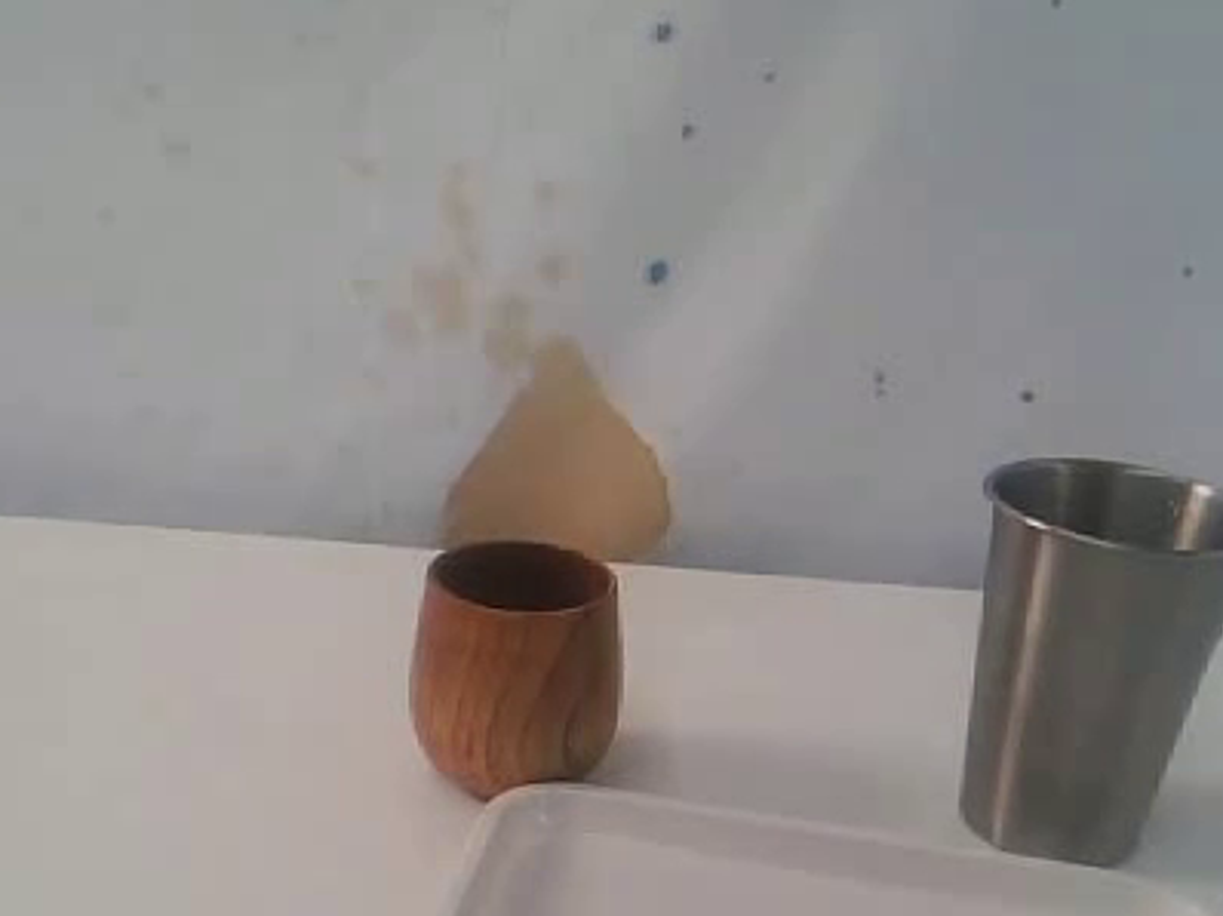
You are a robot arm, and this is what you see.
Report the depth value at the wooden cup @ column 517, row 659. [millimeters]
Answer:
488 millimeters
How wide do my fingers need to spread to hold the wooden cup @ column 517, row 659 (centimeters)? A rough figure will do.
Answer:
7 centimeters
